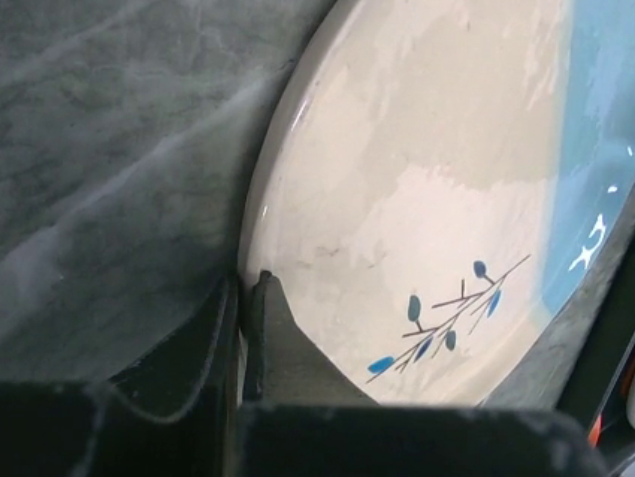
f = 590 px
Which is nearest the camera out of the spot at (x=271, y=220) and the spot at (x=0, y=53)?
A: the spot at (x=271, y=220)
B: the spot at (x=0, y=53)
=> B
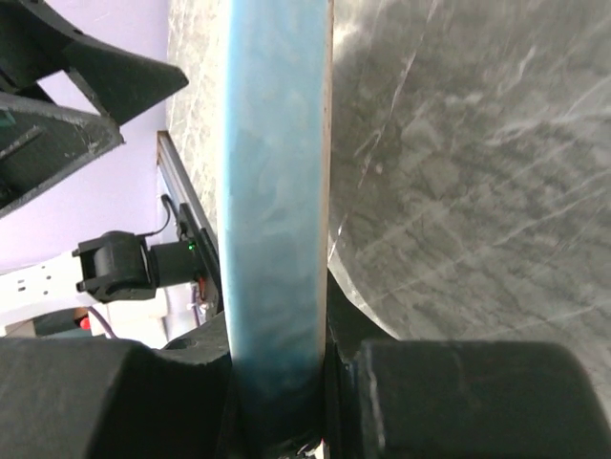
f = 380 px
Which is nearest the camera out of the spot at (x=52, y=249) and the spot at (x=359, y=107)?
A: the spot at (x=359, y=107)
B: the spot at (x=52, y=249)
=> A
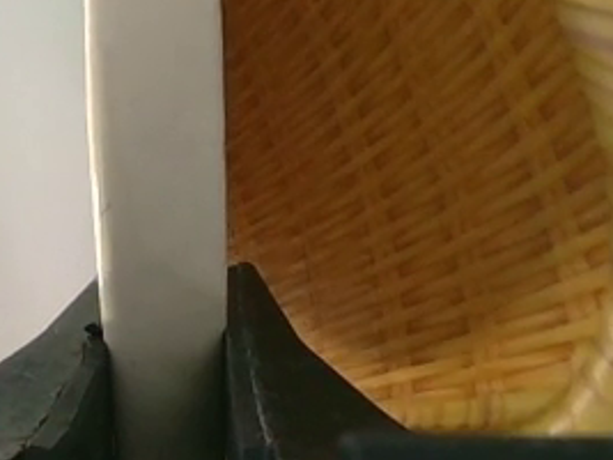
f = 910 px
Which is nearest the camera out of the spot at (x=127, y=201) and the spot at (x=5, y=346)?
A: the spot at (x=5, y=346)
B: the spot at (x=127, y=201)
=> B
